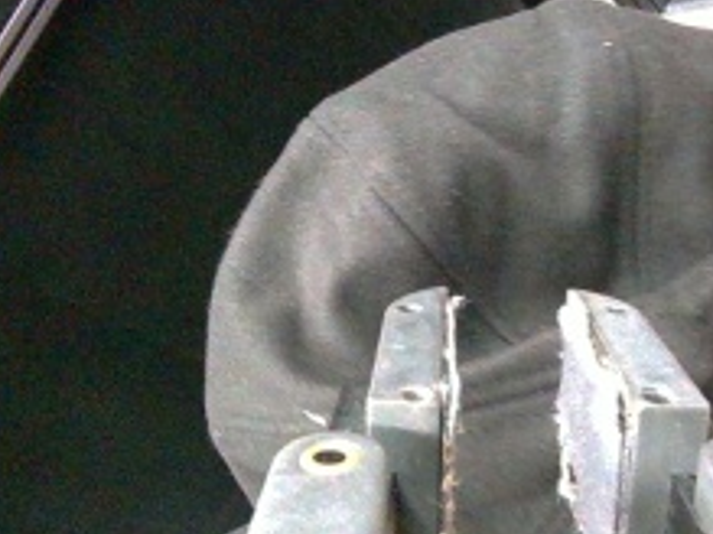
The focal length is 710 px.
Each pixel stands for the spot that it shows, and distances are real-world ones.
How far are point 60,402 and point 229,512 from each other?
0.390 metres

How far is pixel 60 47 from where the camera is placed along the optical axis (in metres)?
1.131

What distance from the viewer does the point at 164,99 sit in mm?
1214

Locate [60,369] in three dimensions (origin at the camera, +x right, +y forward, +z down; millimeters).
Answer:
(-476, 1213, 170)

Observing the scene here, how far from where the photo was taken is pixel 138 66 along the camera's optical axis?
1.187 metres

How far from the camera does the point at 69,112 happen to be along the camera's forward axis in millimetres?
1152

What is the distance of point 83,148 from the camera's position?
3.840ft

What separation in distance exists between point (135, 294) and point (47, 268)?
0.139 meters

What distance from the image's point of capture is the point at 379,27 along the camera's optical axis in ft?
4.505

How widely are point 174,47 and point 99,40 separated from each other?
11.2 centimetres

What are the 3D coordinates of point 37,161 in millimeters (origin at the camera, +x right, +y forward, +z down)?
(-475, 1144, -158)

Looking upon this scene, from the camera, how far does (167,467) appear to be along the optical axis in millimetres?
1322

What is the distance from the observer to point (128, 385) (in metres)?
1.267

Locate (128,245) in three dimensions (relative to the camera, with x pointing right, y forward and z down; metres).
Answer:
(-0.370, 1.229, -0.033)

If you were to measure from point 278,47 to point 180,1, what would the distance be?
17.4 cm

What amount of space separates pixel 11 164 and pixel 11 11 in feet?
0.707

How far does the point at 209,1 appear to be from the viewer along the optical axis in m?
1.222
